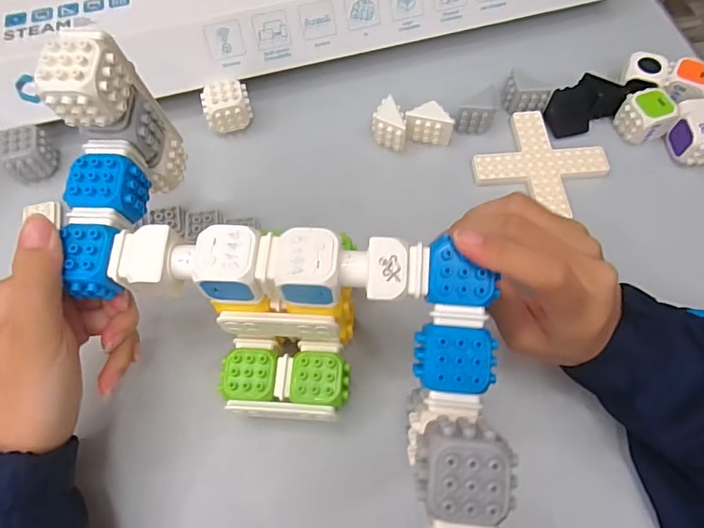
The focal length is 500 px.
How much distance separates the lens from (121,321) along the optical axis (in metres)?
0.277

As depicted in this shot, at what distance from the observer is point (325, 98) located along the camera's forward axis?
432 mm

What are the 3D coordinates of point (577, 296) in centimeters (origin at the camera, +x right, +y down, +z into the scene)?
(10.0, 1.4, 22.6)

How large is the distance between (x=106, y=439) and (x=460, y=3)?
0.428 meters

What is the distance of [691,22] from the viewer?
131.0cm

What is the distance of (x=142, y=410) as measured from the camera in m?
0.333

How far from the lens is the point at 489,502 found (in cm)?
18.8

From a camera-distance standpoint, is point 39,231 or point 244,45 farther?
point 244,45

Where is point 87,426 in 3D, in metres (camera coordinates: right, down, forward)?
(-0.169, 0.104, 0.323)

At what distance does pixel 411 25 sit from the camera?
424 mm

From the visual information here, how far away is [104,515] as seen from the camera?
11.90 inches

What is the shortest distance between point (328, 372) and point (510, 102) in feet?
0.900

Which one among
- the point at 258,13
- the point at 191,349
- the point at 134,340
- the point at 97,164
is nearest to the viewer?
the point at 97,164

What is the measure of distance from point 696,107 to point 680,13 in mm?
1293

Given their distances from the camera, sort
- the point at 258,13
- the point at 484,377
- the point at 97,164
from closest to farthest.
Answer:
the point at 484,377
the point at 97,164
the point at 258,13

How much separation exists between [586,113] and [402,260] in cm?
26.6

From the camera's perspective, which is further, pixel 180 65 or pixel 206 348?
pixel 180 65

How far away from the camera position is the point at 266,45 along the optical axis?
407 mm

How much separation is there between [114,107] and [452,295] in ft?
0.622

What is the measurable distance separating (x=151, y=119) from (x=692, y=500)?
36.3 centimetres

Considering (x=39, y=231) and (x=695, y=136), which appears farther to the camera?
(x=695, y=136)

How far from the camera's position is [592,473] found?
31.5 centimetres

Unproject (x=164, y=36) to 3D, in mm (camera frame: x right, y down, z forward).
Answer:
(-149, -181, 393)
